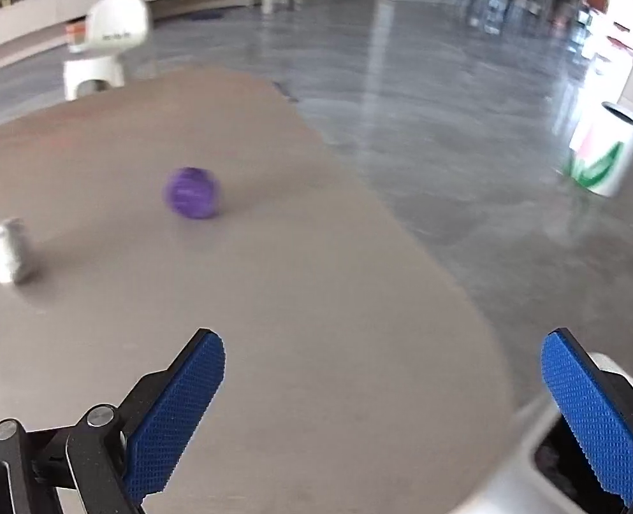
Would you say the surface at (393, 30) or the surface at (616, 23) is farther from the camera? the surface at (616, 23)
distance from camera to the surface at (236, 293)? around 1.0 ft
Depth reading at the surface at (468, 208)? around 3.4 ft
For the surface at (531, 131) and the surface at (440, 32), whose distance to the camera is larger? the surface at (440, 32)
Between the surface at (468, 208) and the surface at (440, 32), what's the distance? around 7.1 ft
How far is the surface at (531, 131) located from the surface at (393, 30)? around 4.6 ft
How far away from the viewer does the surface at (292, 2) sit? around 8.4 ft
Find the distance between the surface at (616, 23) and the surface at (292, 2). around 13.1 ft
